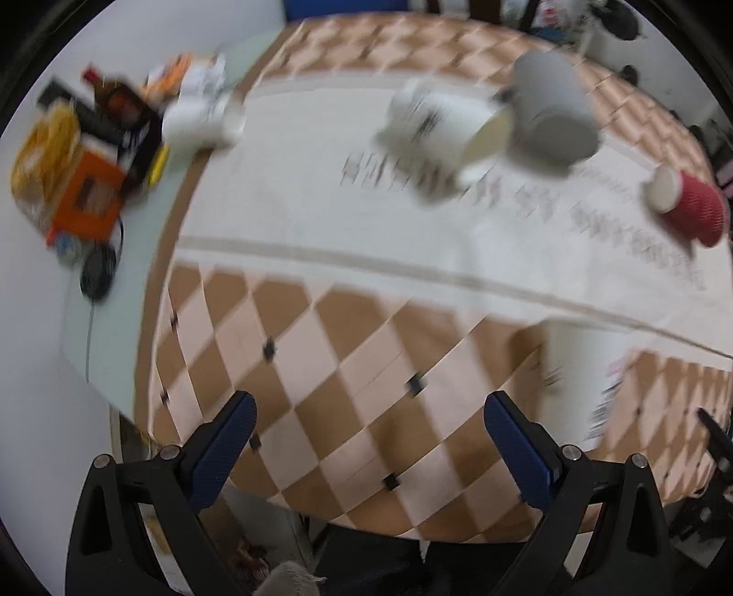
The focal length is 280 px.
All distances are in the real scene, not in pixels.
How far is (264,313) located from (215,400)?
0.093 meters

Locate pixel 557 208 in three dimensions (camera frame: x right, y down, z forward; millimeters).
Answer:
(165, -89, 193)

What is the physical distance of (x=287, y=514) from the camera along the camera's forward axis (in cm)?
46.3

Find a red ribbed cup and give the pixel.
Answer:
(687, 206)

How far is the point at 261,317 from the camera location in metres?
0.215

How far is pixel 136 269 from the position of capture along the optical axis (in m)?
0.248

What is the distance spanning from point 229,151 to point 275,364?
23.7cm

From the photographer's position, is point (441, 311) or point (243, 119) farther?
point (243, 119)

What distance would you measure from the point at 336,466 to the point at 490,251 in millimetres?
204

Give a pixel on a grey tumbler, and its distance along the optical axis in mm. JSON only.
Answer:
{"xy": [550, 110], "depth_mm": 142}

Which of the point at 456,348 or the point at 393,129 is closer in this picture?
the point at 456,348

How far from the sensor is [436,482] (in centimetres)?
18.0

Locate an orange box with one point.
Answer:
[87,197]

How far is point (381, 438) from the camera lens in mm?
191

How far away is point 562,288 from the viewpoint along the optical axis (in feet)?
0.608

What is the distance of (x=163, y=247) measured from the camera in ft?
0.796

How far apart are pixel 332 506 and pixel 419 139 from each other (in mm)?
298

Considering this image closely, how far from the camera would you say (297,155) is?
0.760 feet

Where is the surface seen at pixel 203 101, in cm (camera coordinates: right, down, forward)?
(-17.8, -22.4, 19.8)

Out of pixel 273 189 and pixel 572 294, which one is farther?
pixel 273 189
